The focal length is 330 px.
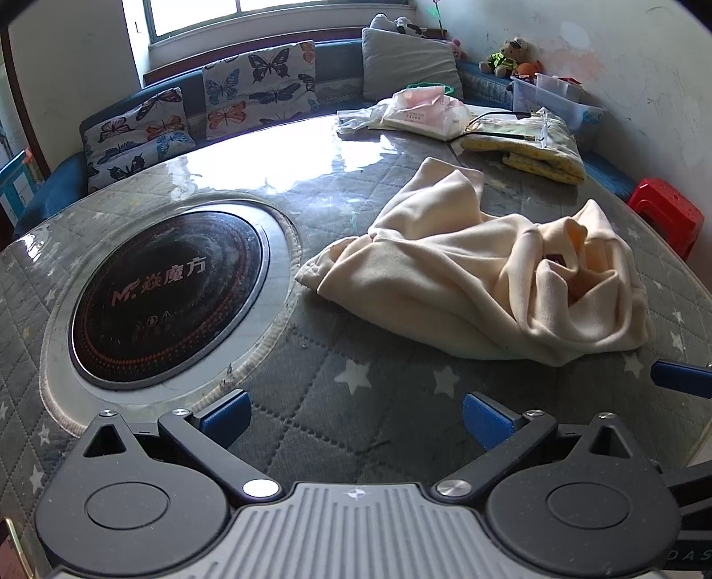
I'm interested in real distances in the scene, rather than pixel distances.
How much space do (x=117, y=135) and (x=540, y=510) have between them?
1.96m

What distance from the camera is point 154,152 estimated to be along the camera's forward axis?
124.0 centimetres

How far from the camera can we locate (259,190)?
37.0 cm

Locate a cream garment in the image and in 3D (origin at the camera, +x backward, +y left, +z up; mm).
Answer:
[481,276], at (-204, -80, 24)

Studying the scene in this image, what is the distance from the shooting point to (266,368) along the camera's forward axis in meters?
0.22

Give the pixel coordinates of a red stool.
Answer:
(668,214)

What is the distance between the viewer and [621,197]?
3.011 feet

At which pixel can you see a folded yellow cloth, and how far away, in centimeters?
(558,157), 34.6 centimeters

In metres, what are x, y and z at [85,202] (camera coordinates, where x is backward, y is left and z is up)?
(-0.434, 0.509, 0.206)

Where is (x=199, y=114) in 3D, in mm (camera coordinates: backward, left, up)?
(-1388, 848, 1061)

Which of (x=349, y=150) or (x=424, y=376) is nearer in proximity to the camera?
(x=424, y=376)

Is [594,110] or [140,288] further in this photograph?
[594,110]

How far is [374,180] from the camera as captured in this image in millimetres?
368

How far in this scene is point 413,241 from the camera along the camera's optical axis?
0.22 m

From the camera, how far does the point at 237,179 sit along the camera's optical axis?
0.40 meters

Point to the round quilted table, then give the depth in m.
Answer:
[329,392], 0.205 m

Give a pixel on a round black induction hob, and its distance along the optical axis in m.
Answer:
(165,294), 0.272 m

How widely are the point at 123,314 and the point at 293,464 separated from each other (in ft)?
0.74

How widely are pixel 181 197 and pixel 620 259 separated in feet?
1.59

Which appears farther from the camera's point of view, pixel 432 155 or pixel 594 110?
pixel 594 110

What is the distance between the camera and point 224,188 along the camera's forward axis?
38.4 centimetres

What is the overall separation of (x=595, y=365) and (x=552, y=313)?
9.0cm
